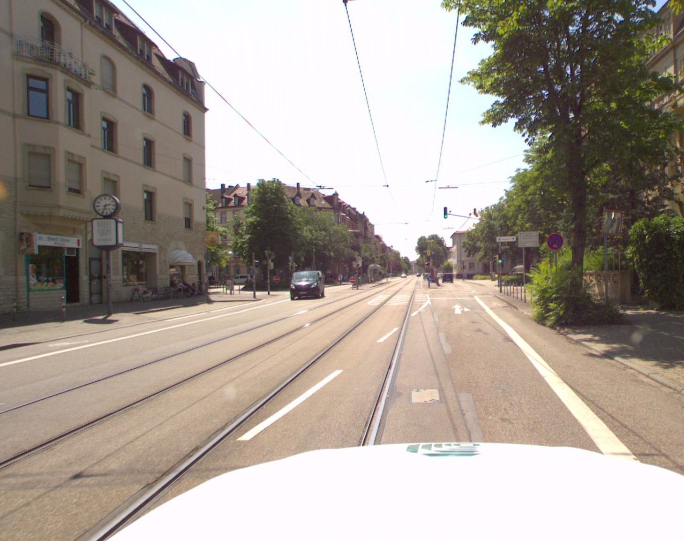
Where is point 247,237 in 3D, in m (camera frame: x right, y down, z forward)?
(-10.69, -3.96, 59.70)

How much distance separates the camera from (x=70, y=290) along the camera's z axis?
87.1 ft

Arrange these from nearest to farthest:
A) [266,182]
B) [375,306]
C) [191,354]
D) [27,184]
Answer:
[191,354]
[375,306]
[27,184]
[266,182]

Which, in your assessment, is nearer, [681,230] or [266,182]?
[681,230]

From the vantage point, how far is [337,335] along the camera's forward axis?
11.8 m

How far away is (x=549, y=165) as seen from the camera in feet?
48.7

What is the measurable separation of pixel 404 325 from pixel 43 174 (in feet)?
62.5

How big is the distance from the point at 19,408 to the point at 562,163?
1288 cm

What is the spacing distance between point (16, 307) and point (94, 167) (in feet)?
29.1

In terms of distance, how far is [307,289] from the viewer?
32563 millimetres

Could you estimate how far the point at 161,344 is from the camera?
1212 cm

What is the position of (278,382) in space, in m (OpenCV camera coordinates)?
(-0.80, 1.57, 6.79)

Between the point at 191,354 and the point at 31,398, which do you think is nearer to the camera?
the point at 31,398

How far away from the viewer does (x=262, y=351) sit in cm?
985

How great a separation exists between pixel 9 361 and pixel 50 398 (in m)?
4.92

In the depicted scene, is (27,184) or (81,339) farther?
(27,184)

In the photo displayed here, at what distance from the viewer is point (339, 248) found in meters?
79.5

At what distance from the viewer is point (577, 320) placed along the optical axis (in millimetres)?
11971

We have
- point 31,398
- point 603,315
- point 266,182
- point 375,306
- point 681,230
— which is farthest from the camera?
point 266,182

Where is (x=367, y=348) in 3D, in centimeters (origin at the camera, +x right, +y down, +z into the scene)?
(62, 156, 926)

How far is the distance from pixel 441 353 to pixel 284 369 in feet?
9.49

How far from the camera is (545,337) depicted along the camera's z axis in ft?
33.9

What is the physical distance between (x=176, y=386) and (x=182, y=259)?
29712 mm
